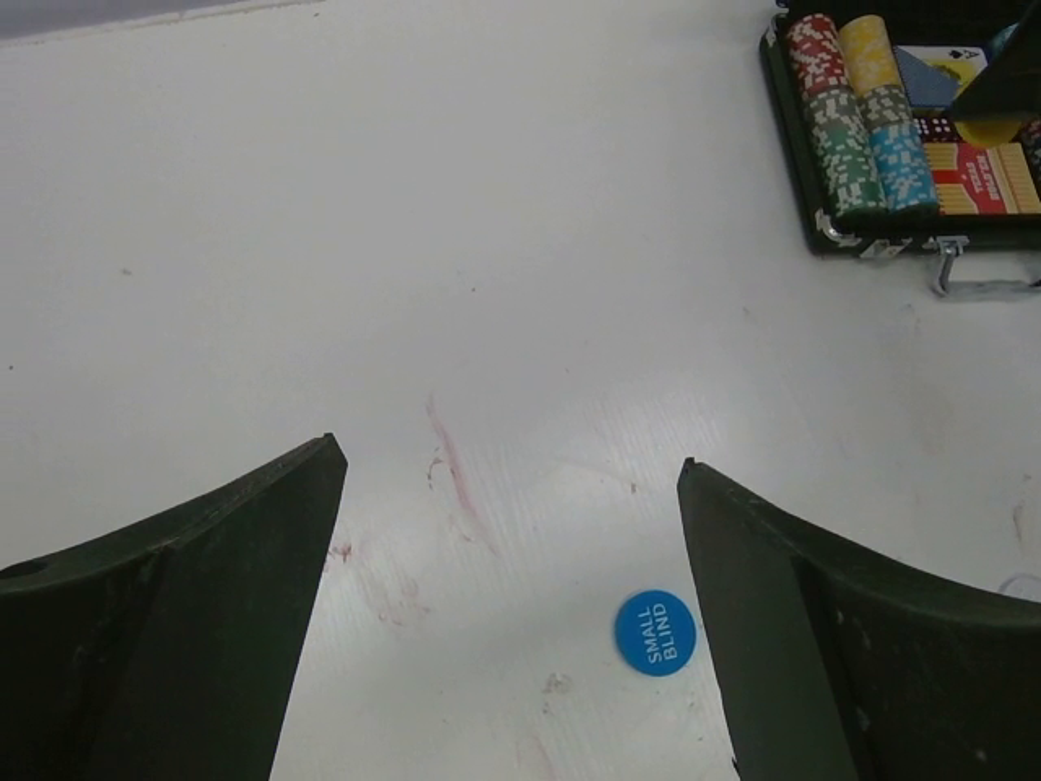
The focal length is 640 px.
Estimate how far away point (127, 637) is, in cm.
7.1
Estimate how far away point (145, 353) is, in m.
0.40
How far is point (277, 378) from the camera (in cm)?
40.8
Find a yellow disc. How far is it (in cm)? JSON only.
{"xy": [866, 44], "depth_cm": 49.8}
